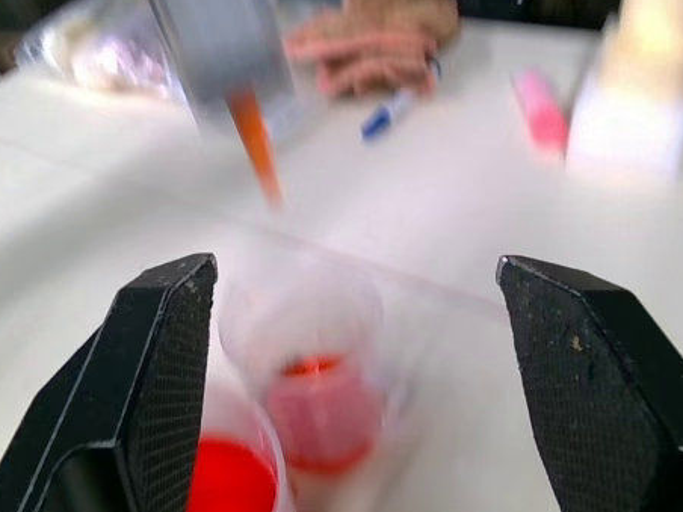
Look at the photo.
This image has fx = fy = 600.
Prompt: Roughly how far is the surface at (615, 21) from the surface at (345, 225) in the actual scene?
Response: 26.9 cm

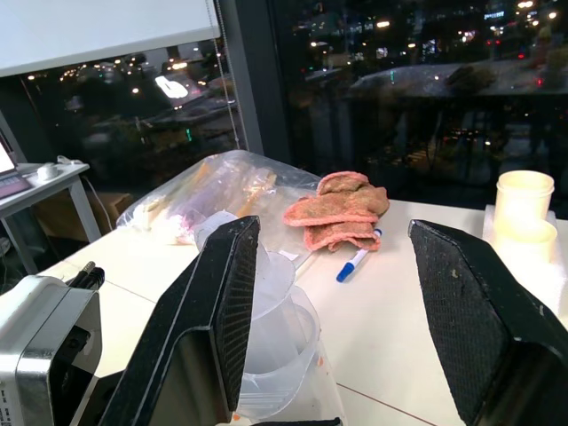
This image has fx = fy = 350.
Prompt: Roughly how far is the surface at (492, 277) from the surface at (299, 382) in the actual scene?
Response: 14.2 cm

